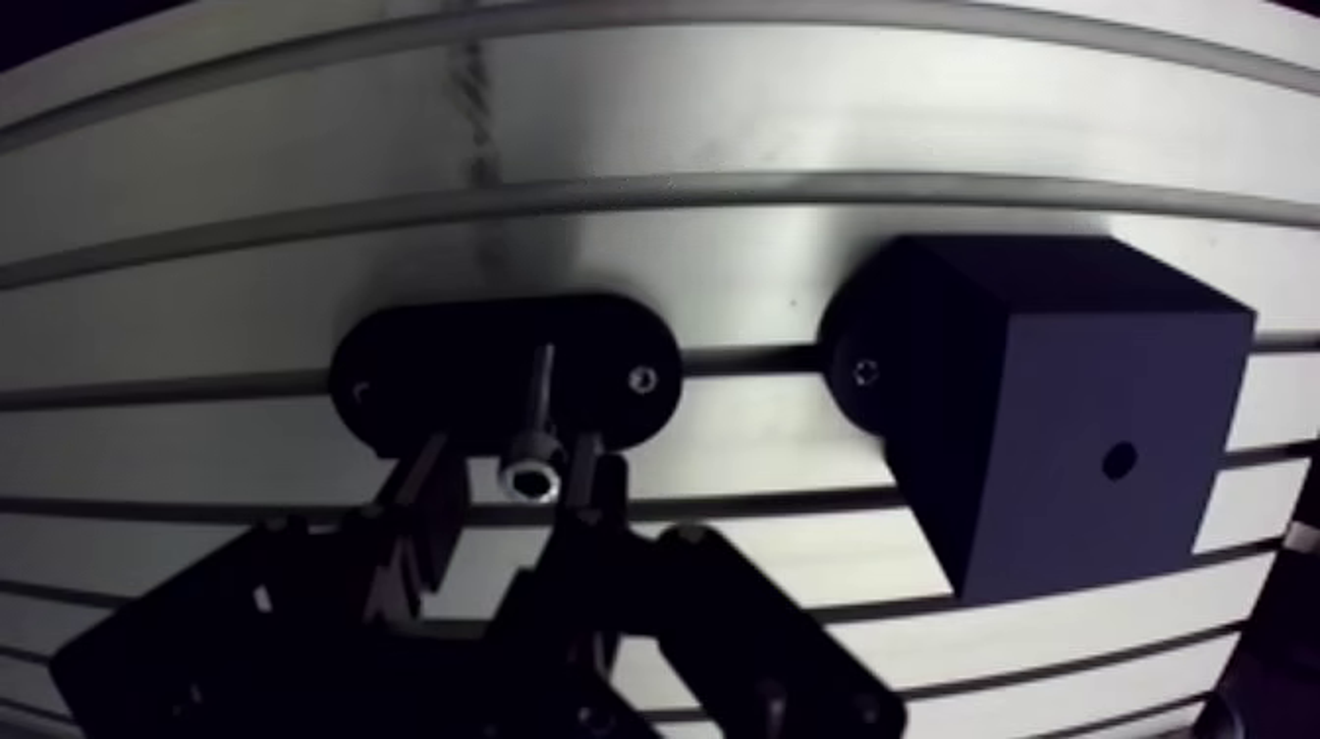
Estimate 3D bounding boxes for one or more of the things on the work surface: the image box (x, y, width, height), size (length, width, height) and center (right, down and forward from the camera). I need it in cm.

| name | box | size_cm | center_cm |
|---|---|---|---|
| black box with hole | [819, 236, 434, 367] | [9.6, 7.6, 7.1] | [9.5, 0.6, 18.4] |

